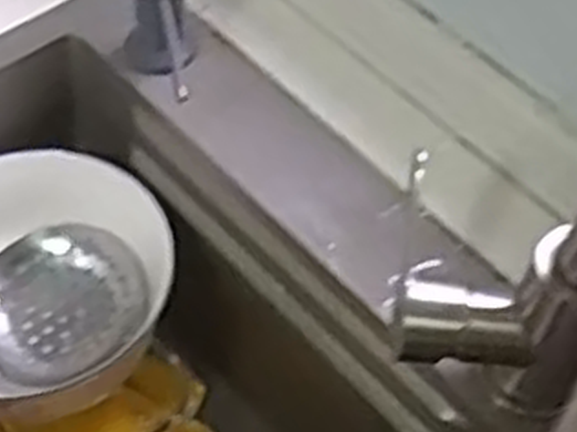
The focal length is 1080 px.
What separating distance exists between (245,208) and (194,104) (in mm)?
90

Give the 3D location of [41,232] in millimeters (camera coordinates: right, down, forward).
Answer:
(-160, 10, 690)

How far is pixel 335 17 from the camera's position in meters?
0.652

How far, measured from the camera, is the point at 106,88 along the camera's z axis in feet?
2.218

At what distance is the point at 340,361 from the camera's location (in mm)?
608

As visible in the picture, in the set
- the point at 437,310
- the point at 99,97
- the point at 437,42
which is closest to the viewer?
the point at 437,310

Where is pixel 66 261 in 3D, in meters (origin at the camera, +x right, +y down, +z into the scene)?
(-0.144, 0.029, 0.691)

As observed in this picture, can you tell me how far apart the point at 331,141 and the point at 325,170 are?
0.017m

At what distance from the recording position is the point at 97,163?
67.6 cm

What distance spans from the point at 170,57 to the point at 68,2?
9.6 cm

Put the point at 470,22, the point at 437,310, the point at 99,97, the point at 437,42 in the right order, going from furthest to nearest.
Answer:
1. the point at 470,22
2. the point at 99,97
3. the point at 437,42
4. the point at 437,310

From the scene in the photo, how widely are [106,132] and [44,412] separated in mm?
196

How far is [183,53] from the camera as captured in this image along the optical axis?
0.637m

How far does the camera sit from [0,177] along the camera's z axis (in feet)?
2.184

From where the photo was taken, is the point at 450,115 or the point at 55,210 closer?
the point at 450,115

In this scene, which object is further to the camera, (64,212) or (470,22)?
(470,22)

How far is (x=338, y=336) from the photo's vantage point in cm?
59.2

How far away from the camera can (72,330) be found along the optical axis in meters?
0.677

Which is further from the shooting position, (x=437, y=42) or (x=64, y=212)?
(x=64, y=212)

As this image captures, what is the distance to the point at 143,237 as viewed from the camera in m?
0.705

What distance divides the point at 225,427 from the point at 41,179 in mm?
210

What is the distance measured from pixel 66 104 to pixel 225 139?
10.7cm

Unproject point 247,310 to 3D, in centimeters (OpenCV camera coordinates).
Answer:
(-2.8, 6.4, 73.1)
